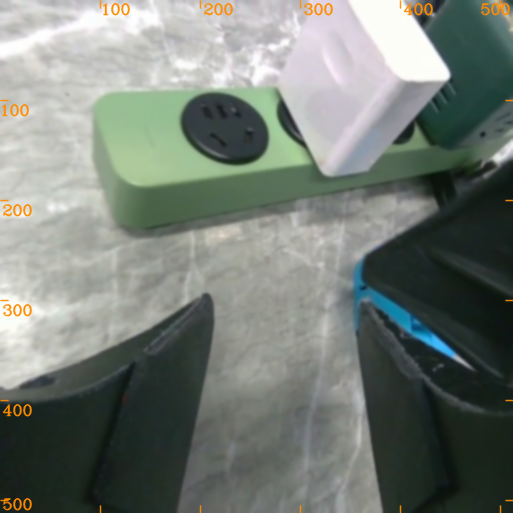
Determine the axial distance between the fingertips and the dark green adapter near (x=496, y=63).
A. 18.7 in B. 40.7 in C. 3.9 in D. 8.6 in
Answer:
C
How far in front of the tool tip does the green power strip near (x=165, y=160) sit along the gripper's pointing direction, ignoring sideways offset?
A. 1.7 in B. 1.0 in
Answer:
A
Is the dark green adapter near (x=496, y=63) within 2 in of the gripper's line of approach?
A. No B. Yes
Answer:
A
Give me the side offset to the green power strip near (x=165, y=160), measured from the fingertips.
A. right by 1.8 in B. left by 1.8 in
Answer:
B
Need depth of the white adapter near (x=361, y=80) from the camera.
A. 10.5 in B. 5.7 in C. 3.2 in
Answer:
B
